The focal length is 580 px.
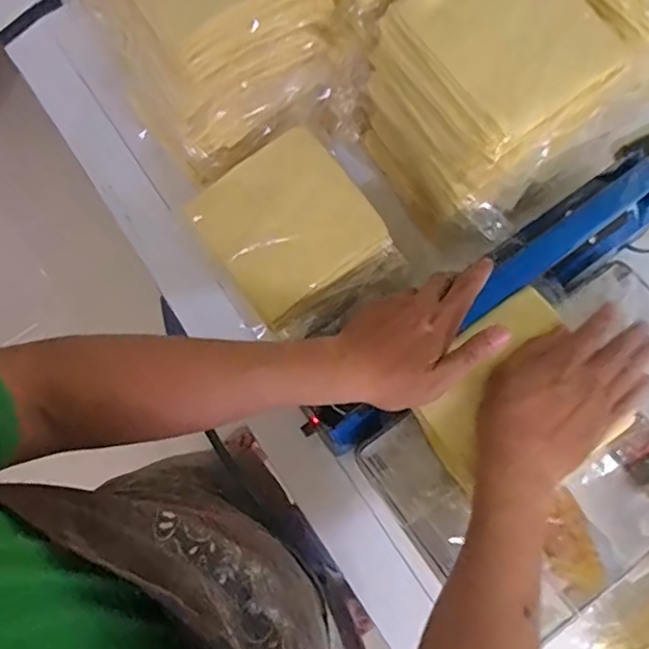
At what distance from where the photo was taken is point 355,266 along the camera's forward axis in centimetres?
51.9

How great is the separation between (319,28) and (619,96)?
0.272 meters

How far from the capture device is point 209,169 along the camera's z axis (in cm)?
58.1

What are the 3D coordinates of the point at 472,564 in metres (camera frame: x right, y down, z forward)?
(0.100, 0.162, 0.387)

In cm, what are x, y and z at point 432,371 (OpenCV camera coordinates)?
(8.1, 3.6, 43.7)

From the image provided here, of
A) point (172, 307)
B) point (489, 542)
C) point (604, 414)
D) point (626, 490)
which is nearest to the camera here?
point (489, 542)

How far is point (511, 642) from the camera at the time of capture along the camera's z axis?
35.9cm

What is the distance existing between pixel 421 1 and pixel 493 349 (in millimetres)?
281

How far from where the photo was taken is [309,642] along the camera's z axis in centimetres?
42.5

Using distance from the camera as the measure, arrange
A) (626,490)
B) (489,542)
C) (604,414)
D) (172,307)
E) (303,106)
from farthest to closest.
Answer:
1. (172,307)
2. (303,106)
3. (626,490)
4. (604,414)
5. (489,542)

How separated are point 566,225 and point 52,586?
45.2 cm

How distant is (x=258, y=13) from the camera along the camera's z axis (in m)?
0.485

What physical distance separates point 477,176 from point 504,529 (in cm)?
28.5

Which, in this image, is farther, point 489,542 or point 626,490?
point 626,490

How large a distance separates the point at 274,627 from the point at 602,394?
11.27 inches

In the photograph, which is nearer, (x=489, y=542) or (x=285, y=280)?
(x=489, y=542)

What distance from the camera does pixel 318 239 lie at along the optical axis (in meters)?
0.538

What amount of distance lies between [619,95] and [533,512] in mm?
342

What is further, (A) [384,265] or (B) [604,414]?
(A) [384,265]

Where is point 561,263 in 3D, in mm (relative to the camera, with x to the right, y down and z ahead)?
(216, -55, 533)

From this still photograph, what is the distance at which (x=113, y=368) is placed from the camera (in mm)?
390

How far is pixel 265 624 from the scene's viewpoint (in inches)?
14.49

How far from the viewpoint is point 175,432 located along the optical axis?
0.423 m
